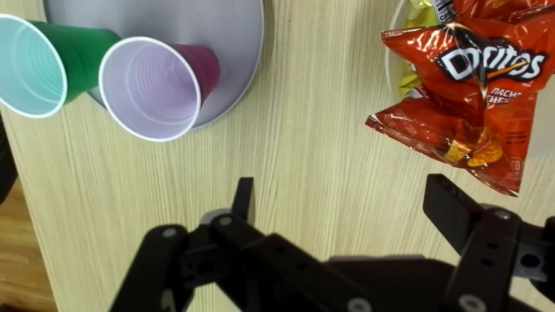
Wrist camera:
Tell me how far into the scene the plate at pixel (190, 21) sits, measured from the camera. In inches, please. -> Roughly 14.3 inches.
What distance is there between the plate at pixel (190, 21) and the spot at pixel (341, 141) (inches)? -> Somewhere around 8.9 inches.
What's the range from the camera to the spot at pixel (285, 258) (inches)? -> I'd say 3.5 inches.
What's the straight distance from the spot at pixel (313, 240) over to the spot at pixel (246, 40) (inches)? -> Straight line: 11.2 inches.
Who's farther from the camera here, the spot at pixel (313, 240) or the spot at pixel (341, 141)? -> The spot at pixel (313, 240) is further away.
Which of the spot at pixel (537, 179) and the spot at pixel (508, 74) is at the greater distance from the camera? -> It's the spot at pixel (537, 179).
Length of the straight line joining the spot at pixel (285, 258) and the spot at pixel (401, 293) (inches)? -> Roughly 1.3 inches.
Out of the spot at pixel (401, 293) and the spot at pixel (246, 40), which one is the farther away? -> The spot at pixel (246, 40).
